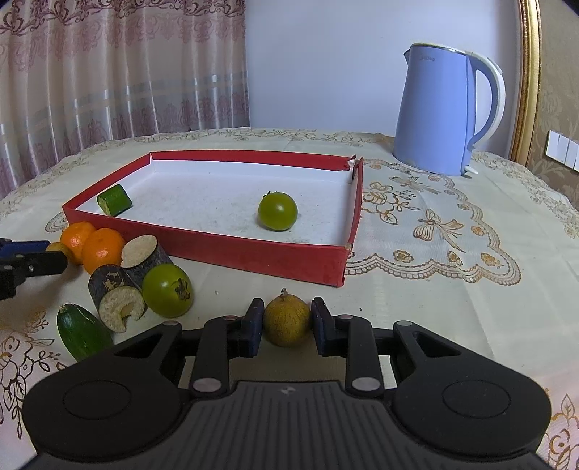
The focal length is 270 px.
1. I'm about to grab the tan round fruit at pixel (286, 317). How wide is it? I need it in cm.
about 2.5 centimeters
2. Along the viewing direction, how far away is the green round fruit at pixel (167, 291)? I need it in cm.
about 15.4 centimeters
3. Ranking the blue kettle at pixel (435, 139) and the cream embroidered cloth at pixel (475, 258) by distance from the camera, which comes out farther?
the blue kettle
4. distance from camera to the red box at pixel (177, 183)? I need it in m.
about 0.345 meters
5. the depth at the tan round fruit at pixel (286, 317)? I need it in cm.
about 12.8 centimeters
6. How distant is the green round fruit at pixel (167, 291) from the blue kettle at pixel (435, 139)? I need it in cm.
about 44.8 centimeters
